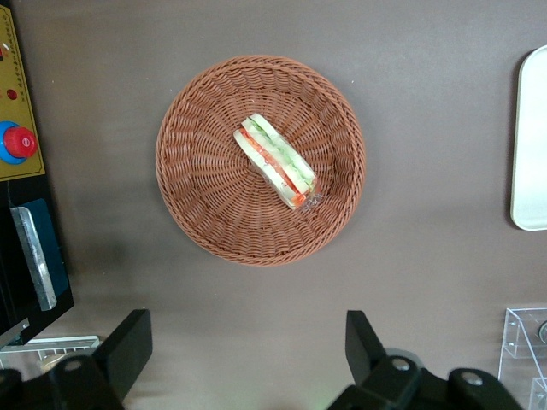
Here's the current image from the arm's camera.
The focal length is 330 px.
Input: The round reddish-brown woven basket located at (197,196): how far in front of the fingers, along the direction the hand points? Roughly is fine. Write numbers in words.
Output: thirty-six centimetres
Input: The sandwich located at (275,160) is on the left or the right of the end effector?
Output: right
Input: side-to-side offset of the round reddish-brown woven basket located at (197,196) from fingertips
Roughly is fine. Write numbers in words.
Output: eleven centimetres left
Input: What is the forward (approach-axis) distance from the jaw tips to the sandwich located at (275,160)? Roughly is fine. Write numbers in words.
Output: twenty-seven centimetres
